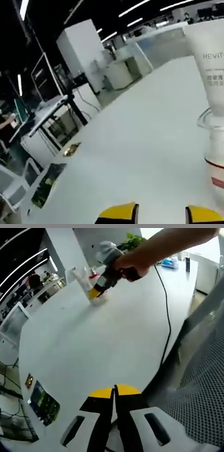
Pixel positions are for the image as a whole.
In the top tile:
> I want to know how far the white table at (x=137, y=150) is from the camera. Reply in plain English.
The white table at (x=137, y=150) lies at roughly 11.7 inches from the camera.
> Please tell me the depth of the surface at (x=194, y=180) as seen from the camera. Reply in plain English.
The estimated depth of the surface at (x=194, y=180) from the camera is 6.6 inches.
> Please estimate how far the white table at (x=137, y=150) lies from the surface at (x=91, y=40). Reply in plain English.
Measured point to point, the white table at (x=137, y=150) and the surface at (x=91, y=40) are 184.5 inches apart.
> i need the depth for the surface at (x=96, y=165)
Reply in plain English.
Along the camera's viewing axis, the surface at (x=96, y=165) is 13.1 inches out.
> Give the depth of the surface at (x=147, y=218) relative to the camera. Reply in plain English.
The surface at (x=147, y=218) appears at a camera distance of 6.3 inches.
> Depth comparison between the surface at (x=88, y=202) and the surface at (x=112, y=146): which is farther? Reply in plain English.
Between the surface at (x=88, y=202) and the surface at (x=112, y=146), the greater distance from the camera belongs to the surface at (x=112, y=146).
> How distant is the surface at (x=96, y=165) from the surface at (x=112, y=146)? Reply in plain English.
The surface at (x=112, y=146) and the surface at (x=96, y=165) are 2.4 inches apart.
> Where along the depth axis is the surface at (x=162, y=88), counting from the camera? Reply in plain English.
Along the camera's viewing axis, the surface at (x=162, y=88) is 20.8 inches out.
